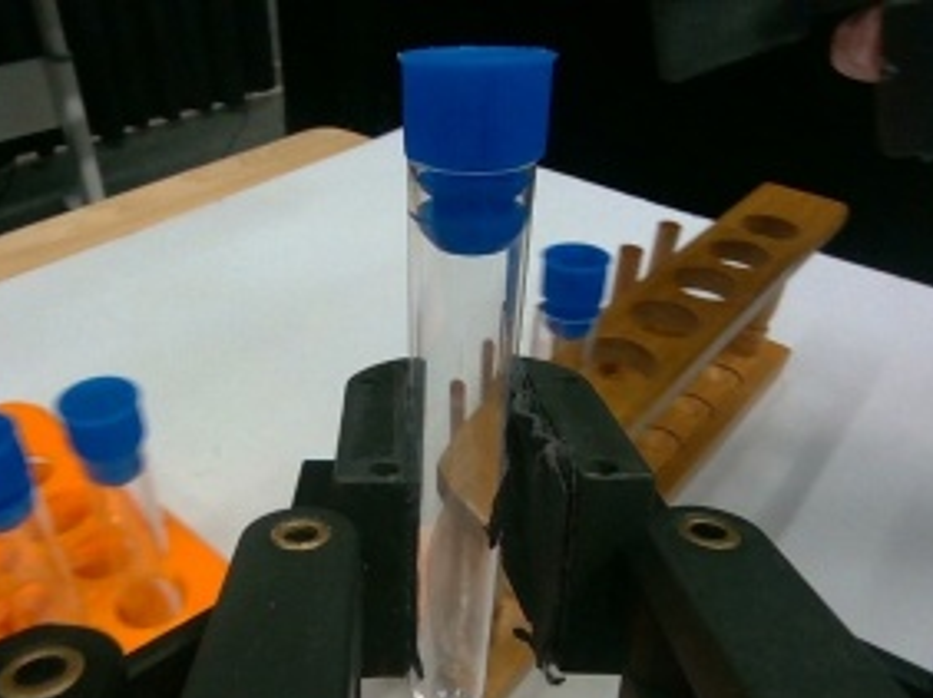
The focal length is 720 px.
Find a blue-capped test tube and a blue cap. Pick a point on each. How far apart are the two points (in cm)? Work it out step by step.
Blue-capped test tube: pixel (474, 87), depth ~ 6.2 cm
Blue cap: pixel (97, 405), depth ~ 14.4 cm
Offset in the image plane ~ 7.2 cm
Depth offset = 14.4 - 6.2 = 8.2 cm
Total distance = sqrt(offset in the image plane**2 + depth offset**2) = sqrt(7.2**2 + 8.2**2) = 10.9 cm
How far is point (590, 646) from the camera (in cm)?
8.3
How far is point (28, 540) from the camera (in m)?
0.144
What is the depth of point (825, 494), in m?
0.287
